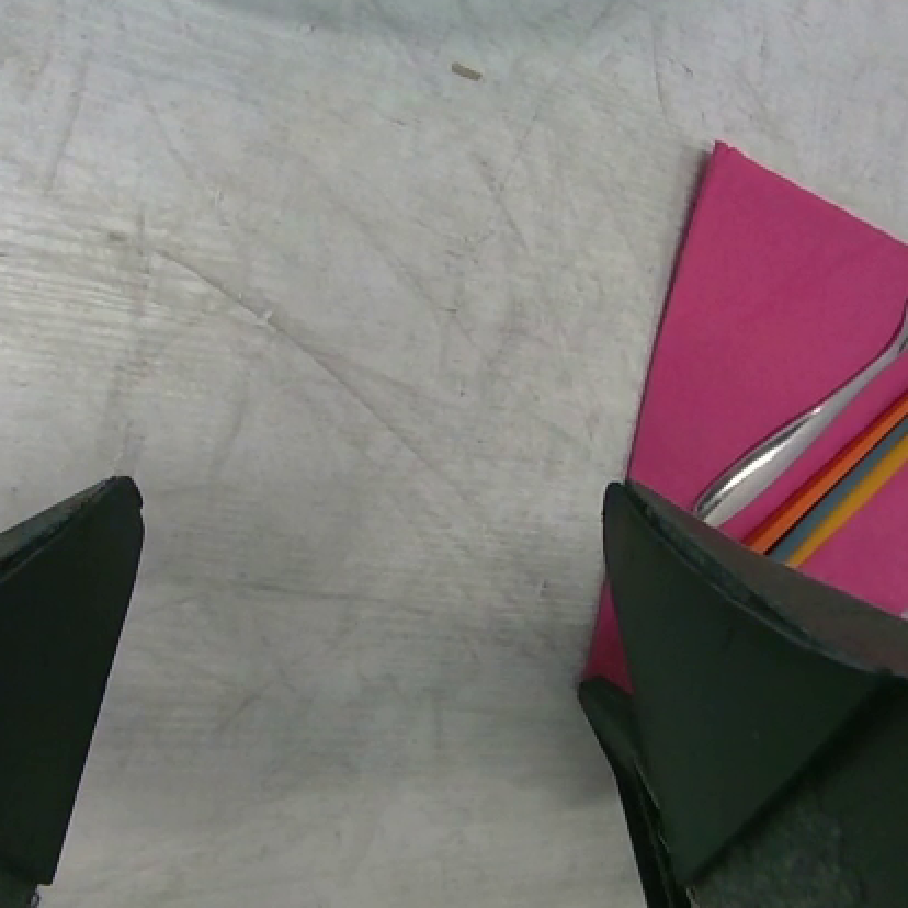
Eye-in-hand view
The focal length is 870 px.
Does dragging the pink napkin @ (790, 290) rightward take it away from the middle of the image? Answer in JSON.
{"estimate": "yes"}
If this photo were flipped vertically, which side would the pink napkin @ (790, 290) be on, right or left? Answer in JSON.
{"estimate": "right"}
